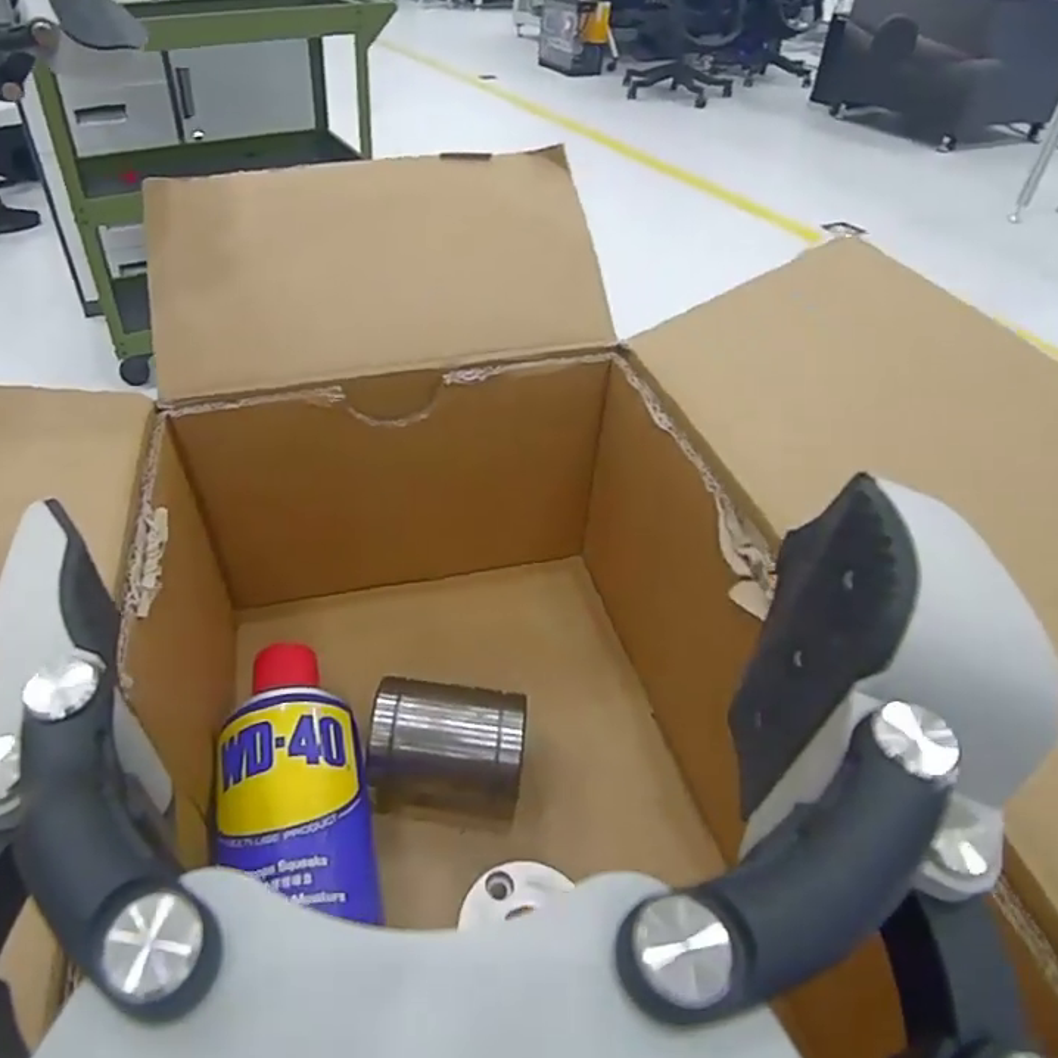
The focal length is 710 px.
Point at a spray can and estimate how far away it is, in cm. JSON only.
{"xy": [293, 792], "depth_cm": 28.5}
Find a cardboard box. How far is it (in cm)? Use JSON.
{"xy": [411, 457], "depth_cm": 36.9}
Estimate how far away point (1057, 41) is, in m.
2.957
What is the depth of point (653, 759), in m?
0.349
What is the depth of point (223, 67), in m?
1.632
